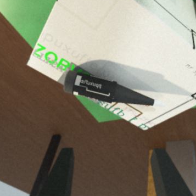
> As seen in the photo, which lies farther from the camera: the box at (135, 43) or point (159, 85)?
(A) the box at (135, 43) (B) point (159, 85)
(B) point (159, 85)
> Would the marker at (104, 90) be farther from the viewpoint than point (6, 88)?
(A) No (B) Yes
(A) No
> Are the camera and point (57, 98) separated by more than 4.1 meters?
(A) Yes (B) No
(B) No
> Estimate depth: point (56, 95).
(A) 0.91 meters (B) 1.62 meters
(B) 1.62 meters
> Check if point (21, 55) is closer to camera than point (190, 24).
(A) No (B) Yes
(A) No
> Estimate depth: point (46, 139).
(A) 4.73 meters (B) 2.28 meters
(B) 2.28 meters
